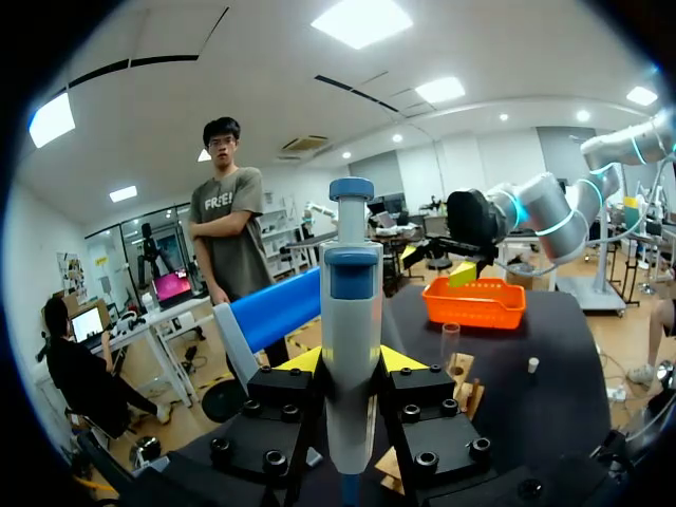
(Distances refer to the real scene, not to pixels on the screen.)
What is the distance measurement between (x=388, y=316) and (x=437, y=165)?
5.43 m

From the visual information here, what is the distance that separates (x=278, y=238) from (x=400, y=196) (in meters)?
3.35

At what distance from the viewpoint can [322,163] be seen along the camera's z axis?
212.82 inches

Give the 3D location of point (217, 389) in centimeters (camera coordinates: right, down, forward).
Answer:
(-72.9, 69.6, 94.5)

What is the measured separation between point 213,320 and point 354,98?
3.81m

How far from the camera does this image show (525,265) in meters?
1.83

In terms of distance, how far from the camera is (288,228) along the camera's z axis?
5.03 m

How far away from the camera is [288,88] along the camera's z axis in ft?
5.97

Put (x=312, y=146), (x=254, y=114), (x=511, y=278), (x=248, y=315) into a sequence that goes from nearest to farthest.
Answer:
(x=248, y=315), (x=511, y=278), (x=254, y=114), (x=312, y=146)

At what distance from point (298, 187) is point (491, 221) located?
548.8cm

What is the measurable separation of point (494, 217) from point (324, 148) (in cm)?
481.0

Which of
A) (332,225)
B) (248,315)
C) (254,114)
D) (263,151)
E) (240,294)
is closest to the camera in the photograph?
(248,315)

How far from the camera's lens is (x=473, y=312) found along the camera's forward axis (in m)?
0.51

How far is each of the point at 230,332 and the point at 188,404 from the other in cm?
181.1

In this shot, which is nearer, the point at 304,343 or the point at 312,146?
the point at 304,343

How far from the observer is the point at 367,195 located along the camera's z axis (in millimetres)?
85

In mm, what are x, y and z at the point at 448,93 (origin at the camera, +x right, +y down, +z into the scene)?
(1400, -2393, 2235)

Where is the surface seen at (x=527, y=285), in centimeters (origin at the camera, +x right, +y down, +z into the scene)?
(182.9, 22.3, 174.9)

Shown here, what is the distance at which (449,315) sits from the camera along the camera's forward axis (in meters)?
0.56

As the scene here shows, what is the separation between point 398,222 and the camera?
512.6 cm

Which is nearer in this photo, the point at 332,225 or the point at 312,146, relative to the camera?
the point at 312,146

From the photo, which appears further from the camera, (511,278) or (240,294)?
(511,278)

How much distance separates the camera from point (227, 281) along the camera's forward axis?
3.173 feet
